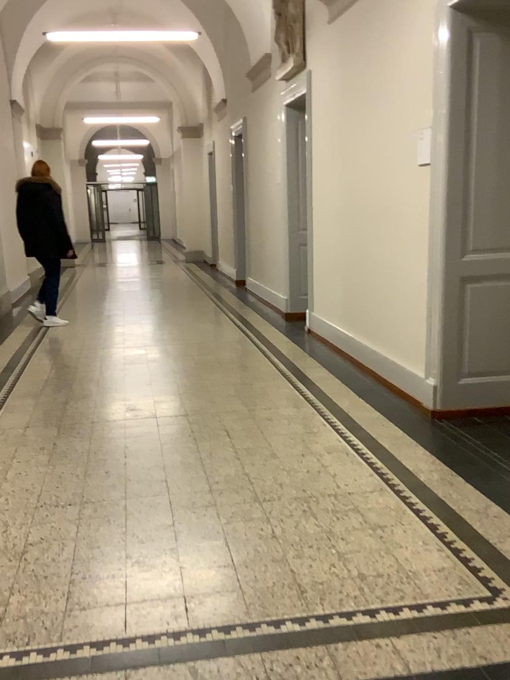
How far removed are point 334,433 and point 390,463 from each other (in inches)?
23.0

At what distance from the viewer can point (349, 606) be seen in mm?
2608

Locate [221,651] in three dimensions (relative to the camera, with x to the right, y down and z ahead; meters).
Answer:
(-0.10, 0.94, 2.36)

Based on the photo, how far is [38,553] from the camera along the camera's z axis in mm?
3073

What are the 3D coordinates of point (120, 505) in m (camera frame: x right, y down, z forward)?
(-0.61, 0.74, 3.55)

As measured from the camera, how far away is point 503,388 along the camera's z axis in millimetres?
4857

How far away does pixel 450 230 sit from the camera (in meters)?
4.63

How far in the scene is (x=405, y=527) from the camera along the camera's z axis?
3.23 m

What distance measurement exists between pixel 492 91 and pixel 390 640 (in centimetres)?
331

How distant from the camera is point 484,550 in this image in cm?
300

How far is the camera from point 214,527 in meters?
3.28

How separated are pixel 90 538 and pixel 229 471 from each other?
953 mm

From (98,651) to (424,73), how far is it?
12.0 feet

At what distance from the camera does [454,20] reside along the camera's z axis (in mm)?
4446

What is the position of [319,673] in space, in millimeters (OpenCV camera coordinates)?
(184, 953, 2230)

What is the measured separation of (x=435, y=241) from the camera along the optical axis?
15.2 ft
